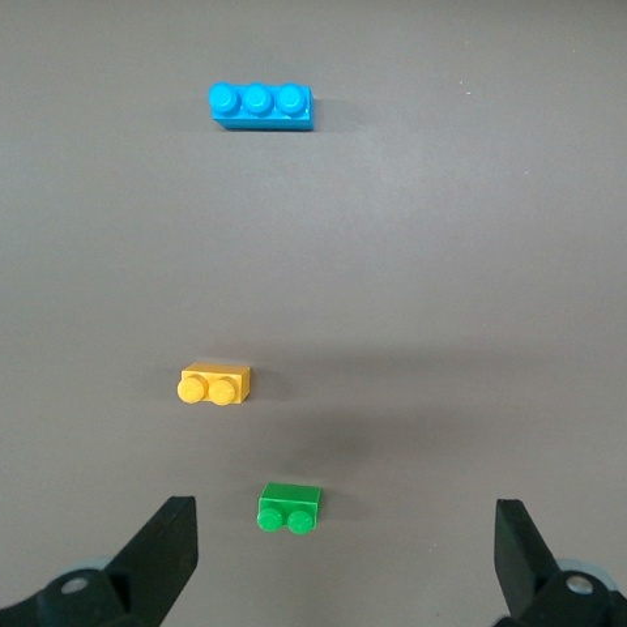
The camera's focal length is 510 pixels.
Question: The green brick at (290, 506) sits on which side of the fingers, left or right?
Answer: Left.

Question: how much left or right till im lined up with the yellow block
Answer: 15.5cm left or so.

Question: From the wrist camera's point of view, how high or low is the blue brick at (260, 107) relative to the gripper's aim?
Answer: That's 23.2cm up, gripper frame.

